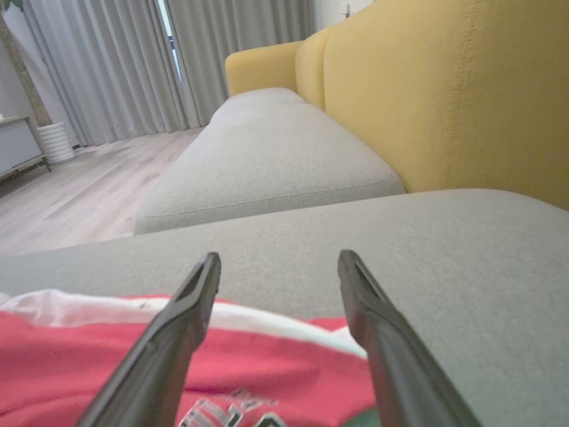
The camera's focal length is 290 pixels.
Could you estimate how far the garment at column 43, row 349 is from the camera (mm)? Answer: 162 mm
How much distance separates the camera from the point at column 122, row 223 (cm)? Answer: 134.0 cm
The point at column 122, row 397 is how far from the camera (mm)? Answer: 57 mm
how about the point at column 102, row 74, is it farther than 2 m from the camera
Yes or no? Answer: yes
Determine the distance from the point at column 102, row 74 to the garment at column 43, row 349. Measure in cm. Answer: 385.3 cm
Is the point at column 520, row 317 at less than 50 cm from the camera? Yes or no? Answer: yes
